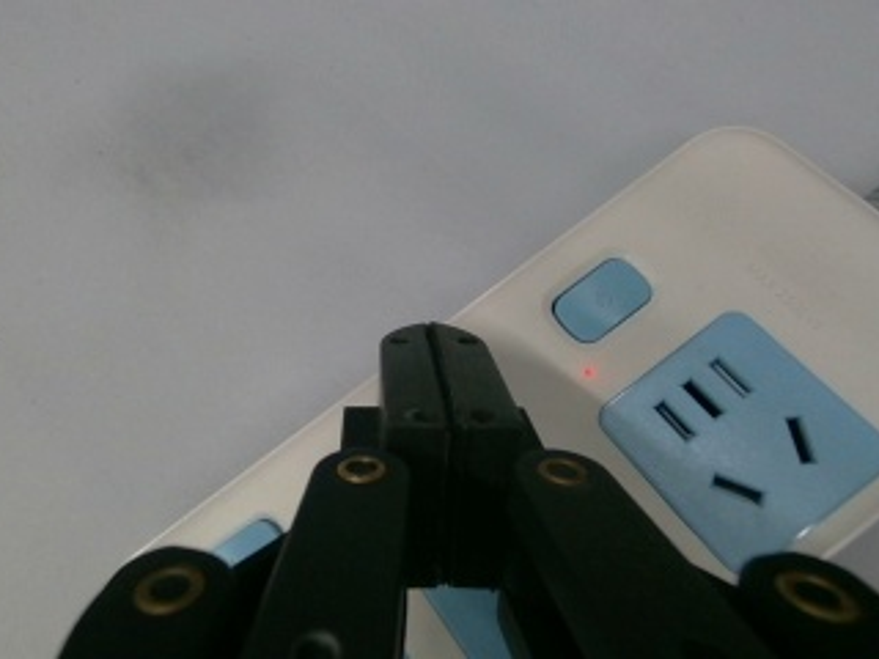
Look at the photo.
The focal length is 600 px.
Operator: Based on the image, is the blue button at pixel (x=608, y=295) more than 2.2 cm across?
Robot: No.
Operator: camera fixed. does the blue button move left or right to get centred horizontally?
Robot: left
